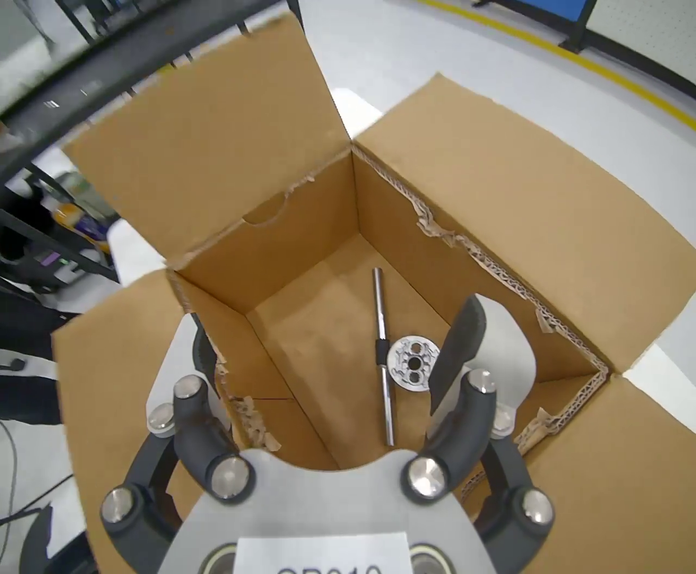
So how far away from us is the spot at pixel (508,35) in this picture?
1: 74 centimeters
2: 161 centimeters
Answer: 2
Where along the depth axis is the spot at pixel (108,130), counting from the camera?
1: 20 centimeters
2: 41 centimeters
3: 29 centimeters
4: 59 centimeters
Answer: 1
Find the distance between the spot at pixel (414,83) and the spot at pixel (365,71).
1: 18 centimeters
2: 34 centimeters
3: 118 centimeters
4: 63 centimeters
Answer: 2
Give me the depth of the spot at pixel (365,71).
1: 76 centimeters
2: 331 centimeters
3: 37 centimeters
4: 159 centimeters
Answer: 4
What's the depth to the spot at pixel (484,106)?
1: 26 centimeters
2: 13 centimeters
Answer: 1
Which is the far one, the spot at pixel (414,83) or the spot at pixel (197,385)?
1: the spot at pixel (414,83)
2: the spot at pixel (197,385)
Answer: 1
